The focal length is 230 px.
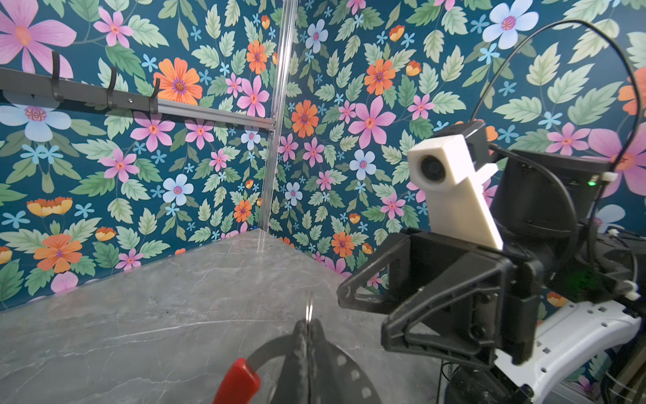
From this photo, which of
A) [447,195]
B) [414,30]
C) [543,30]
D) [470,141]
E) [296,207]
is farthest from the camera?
[296,207]

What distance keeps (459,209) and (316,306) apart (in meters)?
0.50

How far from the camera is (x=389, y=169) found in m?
0.67

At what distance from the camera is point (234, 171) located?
803 millimetres

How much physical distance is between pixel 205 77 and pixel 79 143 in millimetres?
324

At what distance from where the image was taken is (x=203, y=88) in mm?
632

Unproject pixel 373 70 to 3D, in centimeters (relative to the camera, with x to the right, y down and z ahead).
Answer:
(18.3, -35.9, 64.9)

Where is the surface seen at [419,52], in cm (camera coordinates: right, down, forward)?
(28.2, -36.5, 57.8)

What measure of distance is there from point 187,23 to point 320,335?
0.73 m

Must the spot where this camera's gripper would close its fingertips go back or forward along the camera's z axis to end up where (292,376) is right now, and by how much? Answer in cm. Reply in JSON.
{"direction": "back", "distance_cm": 2.9}

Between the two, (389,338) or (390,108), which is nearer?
(389,338)

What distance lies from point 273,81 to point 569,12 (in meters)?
0.74

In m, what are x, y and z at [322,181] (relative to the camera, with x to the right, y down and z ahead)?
(0.045, -0.074, 0.806)

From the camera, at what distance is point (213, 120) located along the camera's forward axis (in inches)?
27.04

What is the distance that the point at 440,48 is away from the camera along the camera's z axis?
1.810 ft

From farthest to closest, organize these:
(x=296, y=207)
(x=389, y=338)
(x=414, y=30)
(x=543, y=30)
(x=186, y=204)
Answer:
(x=296, y=207) → (x=186, y=204) → (x=414, y=30) → (x=543, y=30) → (x=389, y=338)

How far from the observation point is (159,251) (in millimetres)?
664

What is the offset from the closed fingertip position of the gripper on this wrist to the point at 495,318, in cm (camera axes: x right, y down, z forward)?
(11.4, 1.4, 4.3)

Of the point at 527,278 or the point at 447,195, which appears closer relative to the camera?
the point at 527,278

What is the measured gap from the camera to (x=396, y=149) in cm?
64.9

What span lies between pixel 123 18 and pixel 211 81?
8.23 inches

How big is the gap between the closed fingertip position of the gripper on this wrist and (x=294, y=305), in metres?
0.52

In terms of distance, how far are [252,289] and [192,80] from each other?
544mm

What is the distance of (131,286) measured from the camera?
21.13 inches

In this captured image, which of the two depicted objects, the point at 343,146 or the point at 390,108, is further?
the point at 343,146

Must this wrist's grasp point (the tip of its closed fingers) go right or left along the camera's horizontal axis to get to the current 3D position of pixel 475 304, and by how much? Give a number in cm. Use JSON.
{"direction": "right", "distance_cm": 10.5}

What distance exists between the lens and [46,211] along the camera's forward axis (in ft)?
1.50
